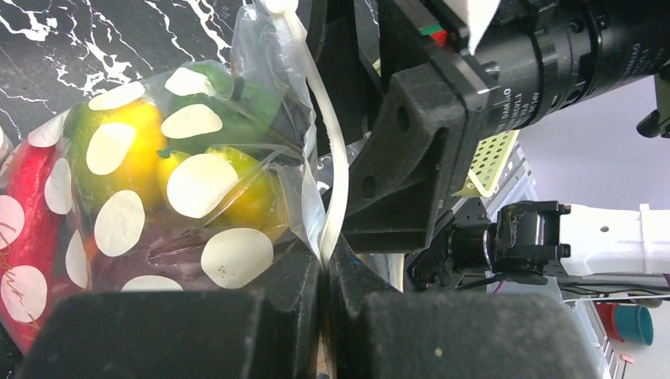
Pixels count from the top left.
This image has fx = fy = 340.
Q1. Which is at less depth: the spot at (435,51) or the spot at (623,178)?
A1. In the comparison between the spot at (435,51) and the spot at (623,178), the closer to the camera is the spot at (435,51).

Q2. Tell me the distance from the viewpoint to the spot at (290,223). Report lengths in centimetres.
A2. The spot at (290,223) sits 14.4 cm from the camera.

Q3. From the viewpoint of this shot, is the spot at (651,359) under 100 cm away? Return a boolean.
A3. False

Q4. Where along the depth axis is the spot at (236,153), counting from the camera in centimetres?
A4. Along the camera's viewing axis, the spot at (236,153) is 15.5 cm out.

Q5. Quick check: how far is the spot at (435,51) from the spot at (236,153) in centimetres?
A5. The distance from the spot at (435,51) to the spot at (236,153) is 9.5 cm.

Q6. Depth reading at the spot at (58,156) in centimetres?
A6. The depth at the spot at (58,156) is 17.6 cm.

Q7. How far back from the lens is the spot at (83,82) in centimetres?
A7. In camera coordinates, the spot at (83,82) has a depth of 25.6 cm.

